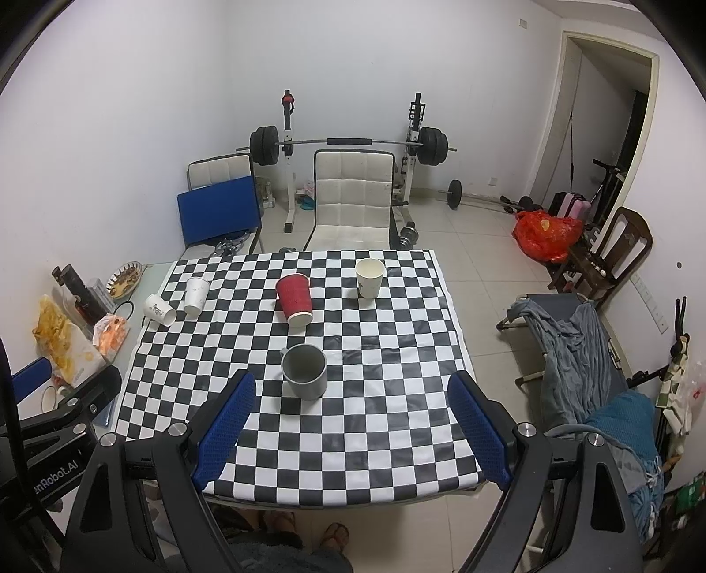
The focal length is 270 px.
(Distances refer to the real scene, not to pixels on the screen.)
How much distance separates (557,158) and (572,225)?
1.061 metres

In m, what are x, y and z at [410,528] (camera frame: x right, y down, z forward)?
(0.250, 0.966, 0.824)

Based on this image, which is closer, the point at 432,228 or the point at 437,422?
the point at 437,422

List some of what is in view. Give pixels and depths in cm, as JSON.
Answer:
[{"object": "grey mug", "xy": [305, 371], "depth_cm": 52.3}, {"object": "cream cup", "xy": [369, 278], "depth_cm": 64.0}, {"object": "red paper cup", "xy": [294, 299], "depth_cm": 61.2}, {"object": "white paper cup", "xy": [160, 310], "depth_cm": 59.1}]

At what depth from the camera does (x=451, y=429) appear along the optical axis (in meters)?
0.483

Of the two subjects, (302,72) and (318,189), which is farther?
(302,72)

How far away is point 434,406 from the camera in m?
0.517

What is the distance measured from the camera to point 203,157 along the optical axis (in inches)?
53.87

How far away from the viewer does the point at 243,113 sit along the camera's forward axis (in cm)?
171.0

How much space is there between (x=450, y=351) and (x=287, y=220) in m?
1.855

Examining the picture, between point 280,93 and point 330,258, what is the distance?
1784mm

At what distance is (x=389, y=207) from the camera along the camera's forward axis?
4.361 ft

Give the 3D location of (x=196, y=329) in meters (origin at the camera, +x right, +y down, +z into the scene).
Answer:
(-0.400, 0.078, 0.622)

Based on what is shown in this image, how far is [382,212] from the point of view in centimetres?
134.7

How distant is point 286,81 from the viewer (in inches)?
61.53

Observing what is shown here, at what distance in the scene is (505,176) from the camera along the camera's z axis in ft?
7.622

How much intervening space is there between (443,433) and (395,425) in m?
0.102
